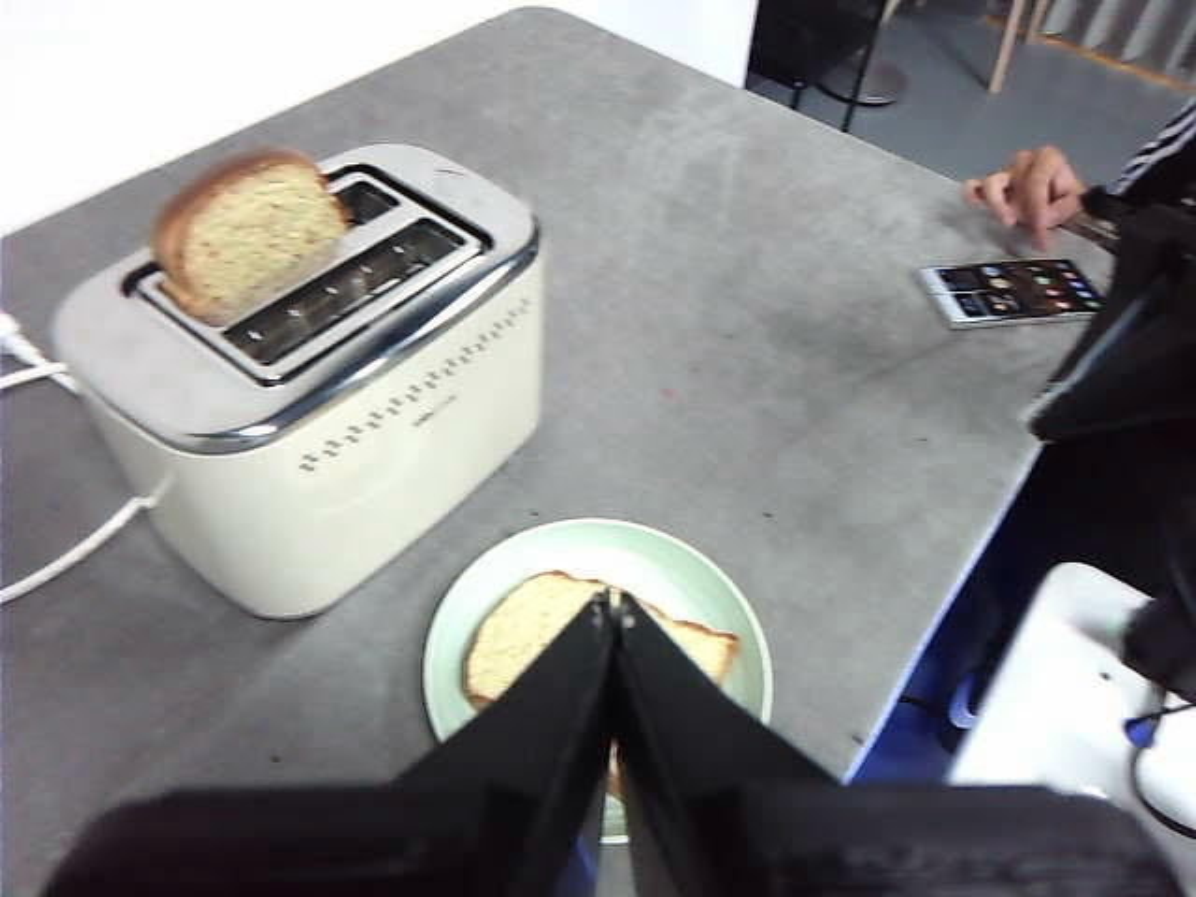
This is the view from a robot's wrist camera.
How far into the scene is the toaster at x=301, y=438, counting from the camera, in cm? 40.1
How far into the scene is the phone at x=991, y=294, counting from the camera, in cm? 77.5
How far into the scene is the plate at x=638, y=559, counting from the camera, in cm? 56.3
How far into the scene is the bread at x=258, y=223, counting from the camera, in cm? 44.6
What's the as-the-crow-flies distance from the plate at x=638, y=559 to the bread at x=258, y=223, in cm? 30.2
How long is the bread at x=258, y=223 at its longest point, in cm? 9.8
